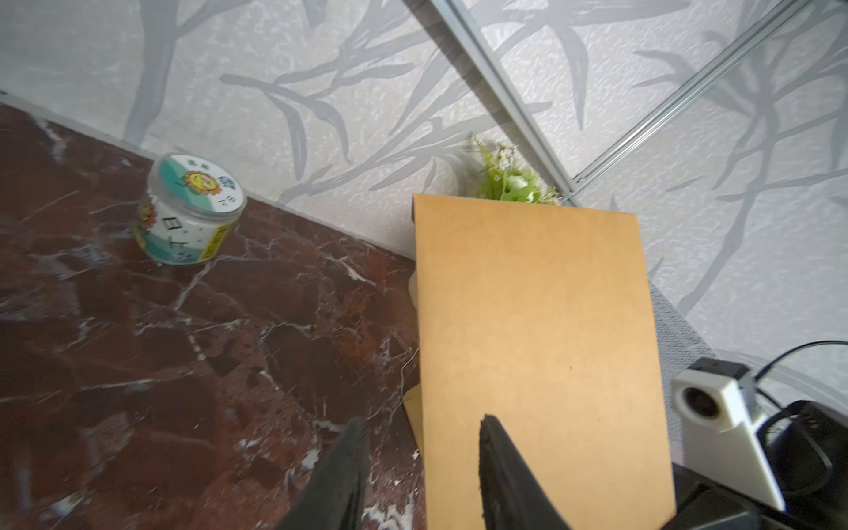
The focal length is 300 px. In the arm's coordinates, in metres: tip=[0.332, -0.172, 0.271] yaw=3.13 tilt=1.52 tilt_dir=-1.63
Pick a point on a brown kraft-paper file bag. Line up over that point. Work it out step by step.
Brown kraft-paper file bag: pixel (537, 313)
Going straight down, the gripper lands: below the image
Error right in the image ≈ 0.055 m
Error up in the image ≈ 0.071 m
Image right, in the arm's axes = (cos(yaw), sin(yaw)) = (cos(3.13), sin(3.13)) = (-1.000, 0.012)
Image up, in the arm's axes = (-sin(yaw), cos(yaw)) = (-0.012, -1.000)
Move = error right * image right + error up * image up = 0.055 * (-1.000, 0.012) + 0.071 * (-0.012, -1.000) = (-0.056, -0.070) m
Goal = tip + move = (0.332, -0.172) + (-0.056, -0.070) = (0.276, -0.242) m
Distance to move = sqrt((-0.056)^2 + (-0.070)^2) = 0.090 m
Lined up to begin with (within 0.02 m)? 0.090 >= 0.02, so no
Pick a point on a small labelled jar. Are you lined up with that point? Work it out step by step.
Small labelled jar: pixel (192, 205)
Going straight down, the gripper lands: below the image
Error right in the image ≈ -0.157 m
Error up in the image ≈ 0.221 m
Image right, in the arm's axes = (cos(yaw), sin(yaw)) = (cos(3.13), sin(3.13)) = (-1.000, 0.012)
Image up, in the arm's axes = (-sin(yaw), cos(yaw)) = (-0.012, -1.000)
Move = error right * image right + error up * image up = -0.157 * (-1.000, 0.012) + 0.221 * (-0.012, -1.000) = (0.154, -0.223) m
Goal = tip + move = (0.332, -0.172) + (0.154, -0.223) = (0.486, -0.395) m
Distance to move = sqrt(0.154^2 + (-0.223)^2) = 0.271 m
Lined up (within 0.02 m)? 0.271 >= 0.02, so no
